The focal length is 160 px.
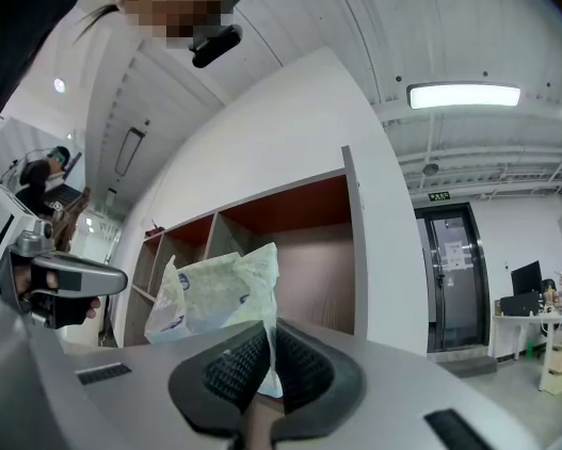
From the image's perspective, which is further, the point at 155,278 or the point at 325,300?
the point at 155,278

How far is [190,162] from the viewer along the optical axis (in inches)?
50.65

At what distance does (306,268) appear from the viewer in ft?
1.038

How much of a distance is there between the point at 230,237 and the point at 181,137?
8.689ft

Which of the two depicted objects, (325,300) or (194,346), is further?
(325,300)

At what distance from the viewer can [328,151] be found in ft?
1.491

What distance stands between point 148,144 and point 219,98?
65.35 inches

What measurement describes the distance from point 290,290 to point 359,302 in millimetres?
193

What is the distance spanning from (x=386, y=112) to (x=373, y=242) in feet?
7.271

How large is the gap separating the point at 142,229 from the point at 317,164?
194.7cm

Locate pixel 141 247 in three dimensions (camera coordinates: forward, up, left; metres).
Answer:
(0.635, -0.105, 0.701)

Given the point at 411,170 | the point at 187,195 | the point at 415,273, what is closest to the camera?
the point at 415,273

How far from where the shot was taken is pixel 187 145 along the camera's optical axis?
71.71 inches

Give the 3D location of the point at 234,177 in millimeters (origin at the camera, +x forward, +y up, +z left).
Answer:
(686, 214, 207)

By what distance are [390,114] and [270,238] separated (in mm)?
2266

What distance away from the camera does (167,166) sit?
6.592 ft

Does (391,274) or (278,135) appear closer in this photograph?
(391,274)

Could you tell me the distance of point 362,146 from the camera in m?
0.401

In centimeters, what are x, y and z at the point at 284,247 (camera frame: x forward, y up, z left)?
(36.4, -5.2, -0.8)

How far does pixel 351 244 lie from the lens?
0.292 metres

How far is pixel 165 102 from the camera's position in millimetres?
1574

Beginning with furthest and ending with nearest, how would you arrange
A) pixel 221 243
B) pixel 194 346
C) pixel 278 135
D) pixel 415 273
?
pixel 278 135
pixel 221 243
pixel 415 273
pixel 194 346

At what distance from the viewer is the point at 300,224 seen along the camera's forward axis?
13.48 inches
